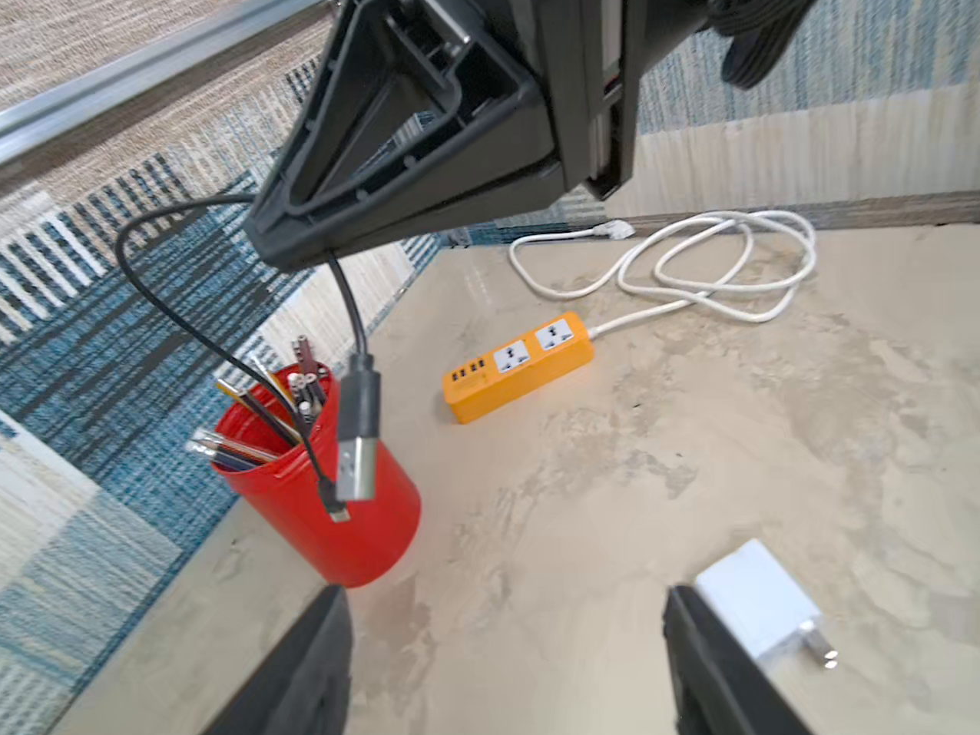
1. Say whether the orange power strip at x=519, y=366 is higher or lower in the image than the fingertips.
higher
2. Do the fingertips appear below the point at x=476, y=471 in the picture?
yes
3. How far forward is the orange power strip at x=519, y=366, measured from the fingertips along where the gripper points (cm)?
38.3
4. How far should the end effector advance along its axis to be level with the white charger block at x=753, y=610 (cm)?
13.3
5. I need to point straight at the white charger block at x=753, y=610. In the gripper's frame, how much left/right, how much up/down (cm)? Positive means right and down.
(13.9, 18.8)
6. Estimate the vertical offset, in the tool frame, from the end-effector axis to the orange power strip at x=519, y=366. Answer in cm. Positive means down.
18.7
